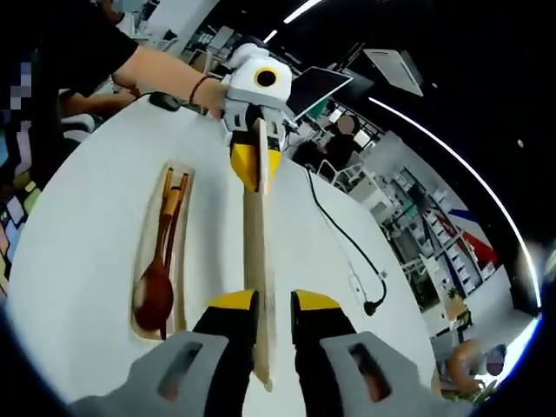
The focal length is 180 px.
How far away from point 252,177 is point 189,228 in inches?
4.59

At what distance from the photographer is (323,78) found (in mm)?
508

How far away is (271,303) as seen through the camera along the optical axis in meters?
0.11

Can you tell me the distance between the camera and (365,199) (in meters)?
2.95

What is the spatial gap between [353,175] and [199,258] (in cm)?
359.7

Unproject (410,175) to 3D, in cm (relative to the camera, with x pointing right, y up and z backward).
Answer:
(388.2, 95.4, -416.6)

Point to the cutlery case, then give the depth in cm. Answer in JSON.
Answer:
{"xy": [142, 261], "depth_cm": 14.6}

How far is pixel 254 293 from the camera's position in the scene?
100 mm

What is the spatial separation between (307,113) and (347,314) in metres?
1.70

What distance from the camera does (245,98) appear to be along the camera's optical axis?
0.652ft

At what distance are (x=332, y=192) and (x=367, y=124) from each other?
5.81m

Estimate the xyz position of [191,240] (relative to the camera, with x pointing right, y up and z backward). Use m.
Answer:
(-0.103, -0.039, -0.206)

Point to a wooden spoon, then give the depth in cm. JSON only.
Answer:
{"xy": [156, 283], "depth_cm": 12.9}

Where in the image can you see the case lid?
(254,252)

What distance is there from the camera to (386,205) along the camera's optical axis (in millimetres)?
3201

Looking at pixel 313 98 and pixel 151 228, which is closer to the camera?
pixel 151 228

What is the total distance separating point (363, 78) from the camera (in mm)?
1284

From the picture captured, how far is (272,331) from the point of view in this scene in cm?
10.4

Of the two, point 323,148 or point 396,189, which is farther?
point 396,189
